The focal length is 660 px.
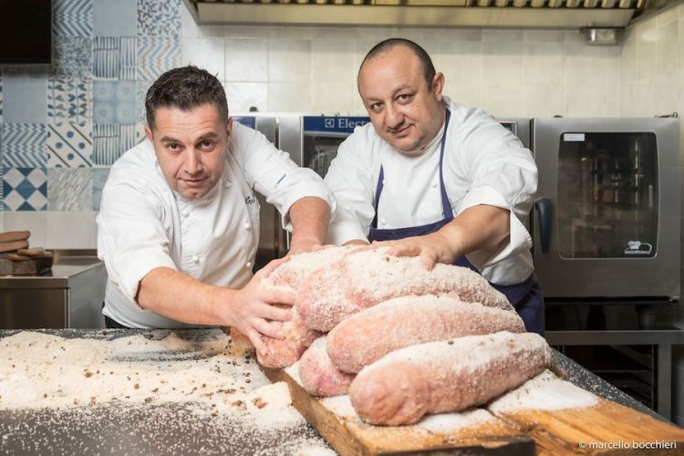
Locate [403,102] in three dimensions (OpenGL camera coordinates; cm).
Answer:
(18, 37, -194)

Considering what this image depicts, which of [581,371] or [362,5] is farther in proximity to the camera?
[362,5]

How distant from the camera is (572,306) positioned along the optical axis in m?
3.10

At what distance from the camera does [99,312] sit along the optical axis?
11.1 feet

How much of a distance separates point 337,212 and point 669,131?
188cm

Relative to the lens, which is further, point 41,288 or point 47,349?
point 41,288

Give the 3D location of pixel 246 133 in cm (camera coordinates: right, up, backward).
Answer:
(-32, 32, -219)

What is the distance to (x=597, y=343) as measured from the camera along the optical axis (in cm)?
300

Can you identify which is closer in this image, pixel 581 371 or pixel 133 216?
pixel 581 371

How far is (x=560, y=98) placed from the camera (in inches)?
148

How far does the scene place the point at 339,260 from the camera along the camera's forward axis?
1.13m

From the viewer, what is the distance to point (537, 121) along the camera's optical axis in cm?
306

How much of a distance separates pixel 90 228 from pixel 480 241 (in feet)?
9.11

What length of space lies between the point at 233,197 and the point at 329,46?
186 cm

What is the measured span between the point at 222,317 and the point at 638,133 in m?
2.45

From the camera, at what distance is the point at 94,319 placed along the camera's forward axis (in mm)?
3268

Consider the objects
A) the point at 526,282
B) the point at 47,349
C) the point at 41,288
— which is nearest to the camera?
the point at 47,349

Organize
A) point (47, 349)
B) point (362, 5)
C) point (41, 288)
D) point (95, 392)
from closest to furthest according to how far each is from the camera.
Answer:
point (95, 392)
point (47, 349)
point (41, 288)
point (362, 5)

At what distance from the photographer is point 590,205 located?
3.06 metres

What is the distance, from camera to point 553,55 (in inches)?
147

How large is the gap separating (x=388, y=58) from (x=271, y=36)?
1933mm

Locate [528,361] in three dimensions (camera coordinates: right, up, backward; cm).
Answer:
(29, -21, -103)

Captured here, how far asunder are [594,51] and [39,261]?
10.3 feet
